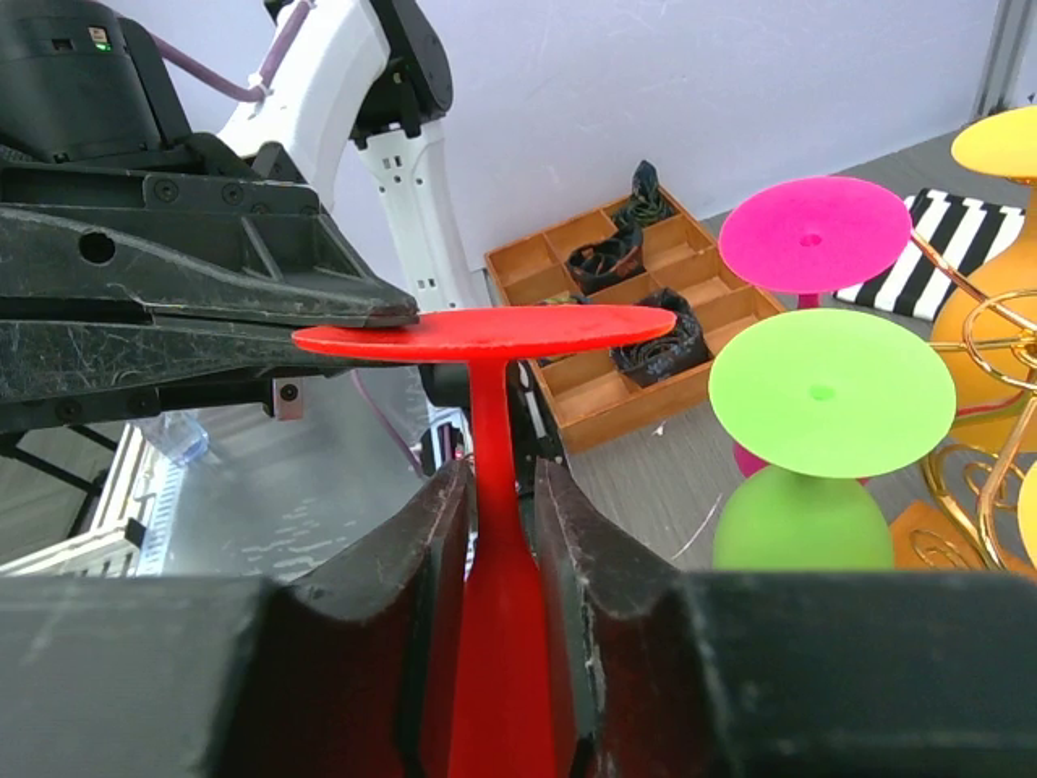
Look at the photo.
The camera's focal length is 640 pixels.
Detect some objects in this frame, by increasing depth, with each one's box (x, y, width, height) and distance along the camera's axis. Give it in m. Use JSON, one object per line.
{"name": "wooden compartment box", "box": [486, 193, 297, 259], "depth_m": 0.693}
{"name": "black and white striped cloth", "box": [834, 190, 190, 131], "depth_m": 0.693}

